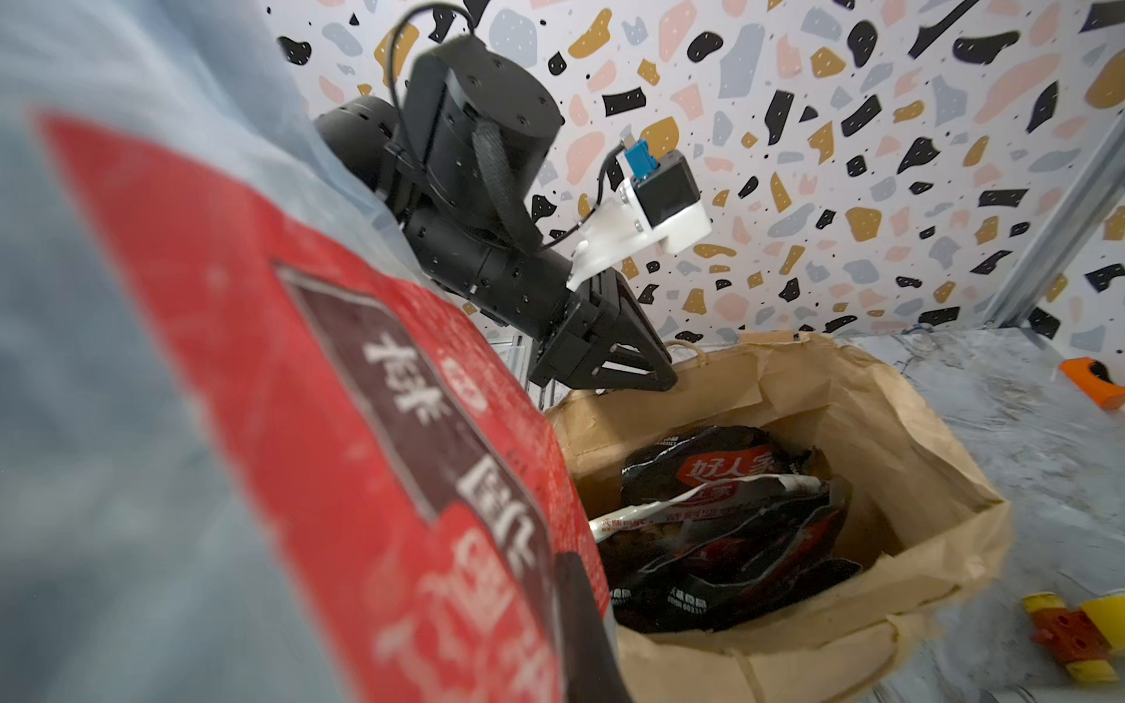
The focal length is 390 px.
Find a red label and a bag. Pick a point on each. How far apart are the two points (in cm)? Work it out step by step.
Red label: at (709, 467), depth ≈ 29.8 cm
Bag: at (787, 382), depth ≈ 29.9 cm
Offset in the image plane ≈ 8.5 cm
Depth offset = 29.9 - 29.8 = 0.1 cm
Total distance = √(offset in the image plane² + depth offset²) = √(8.5² + 0.1²) = 8.5 cm
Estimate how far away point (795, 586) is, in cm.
23.3
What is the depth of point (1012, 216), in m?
0.544
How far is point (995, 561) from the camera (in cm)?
18.6
